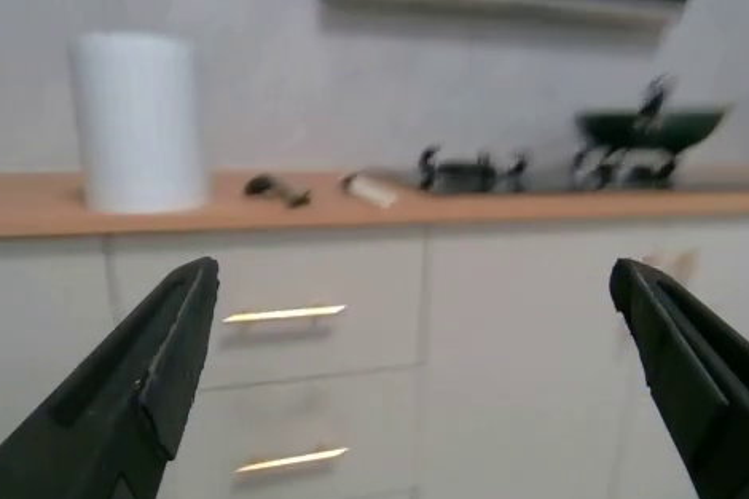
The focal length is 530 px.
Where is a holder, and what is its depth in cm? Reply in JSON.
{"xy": [141, 121], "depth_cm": 57.7}
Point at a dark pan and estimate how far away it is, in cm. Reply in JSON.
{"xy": [650, 121], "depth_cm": 85.1}
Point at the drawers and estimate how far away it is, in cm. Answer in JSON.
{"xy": [278, 314], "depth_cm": 66.5}
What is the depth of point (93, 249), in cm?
60.1
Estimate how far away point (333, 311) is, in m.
0.69
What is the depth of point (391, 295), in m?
0.72
